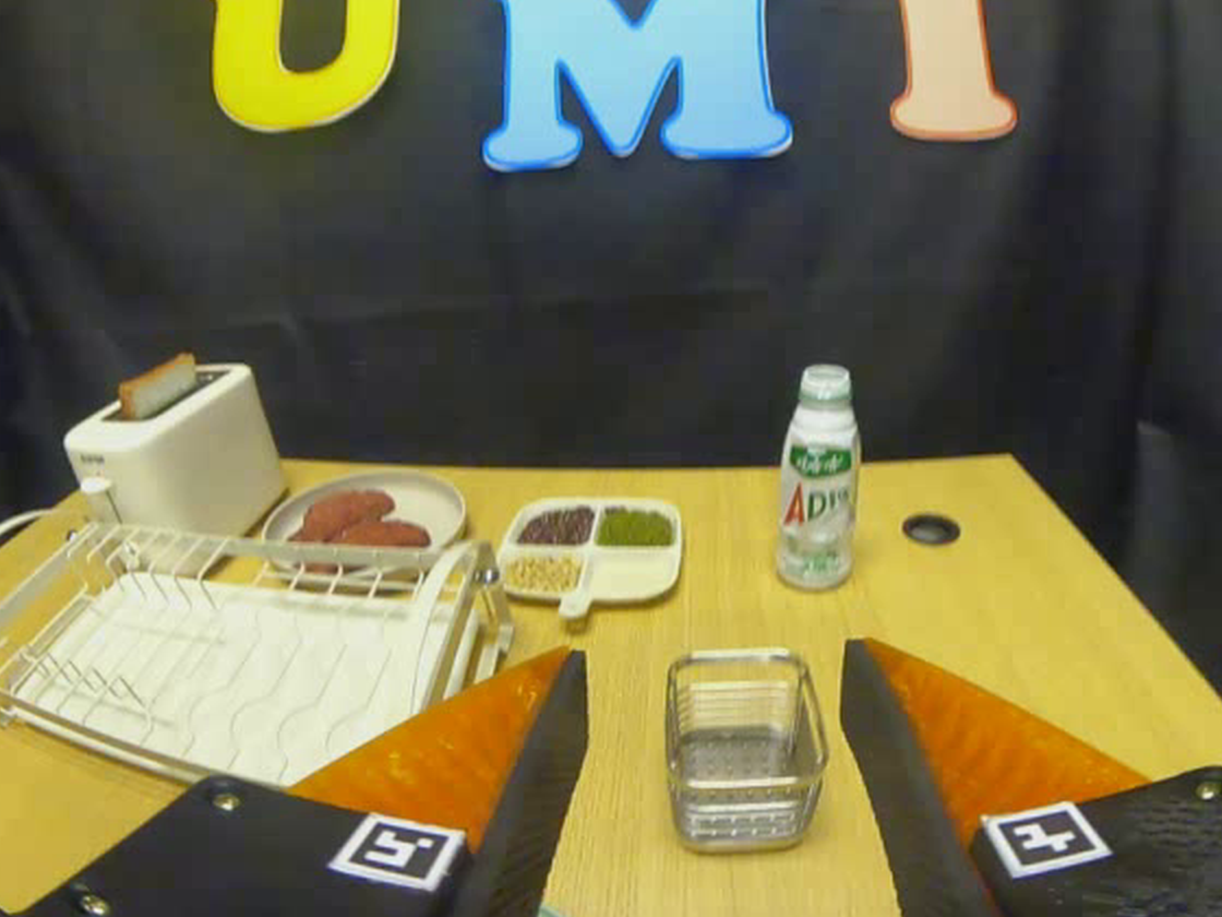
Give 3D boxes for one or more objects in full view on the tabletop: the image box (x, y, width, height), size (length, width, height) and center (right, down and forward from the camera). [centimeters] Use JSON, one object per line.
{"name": "metal wire basket", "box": [666, 648, 161, 203], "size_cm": [12.1, 7.9, 8.3], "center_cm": [6.4, 19.0, 34.7]}

